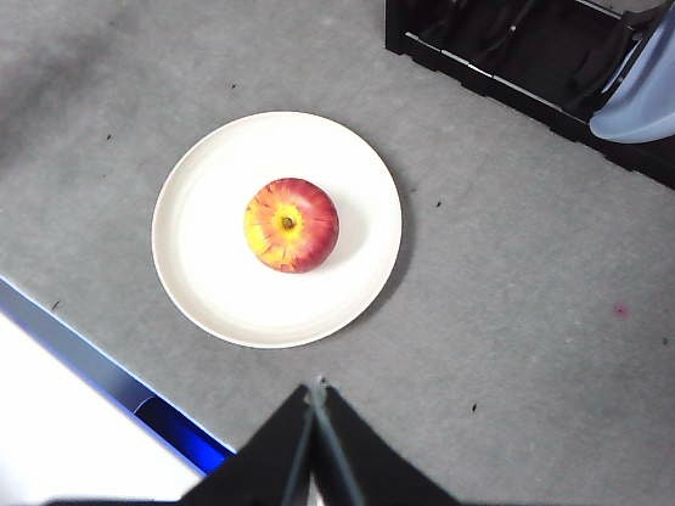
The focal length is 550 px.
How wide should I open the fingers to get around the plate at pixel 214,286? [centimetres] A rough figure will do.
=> Approximately 20 centimetres.
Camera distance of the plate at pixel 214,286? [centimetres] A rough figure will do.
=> Somewhere near 44 centimetres.
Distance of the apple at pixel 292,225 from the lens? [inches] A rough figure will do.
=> 16 inches from the camera.
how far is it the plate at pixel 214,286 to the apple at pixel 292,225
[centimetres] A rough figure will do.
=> My estimate is 9 centimetres.
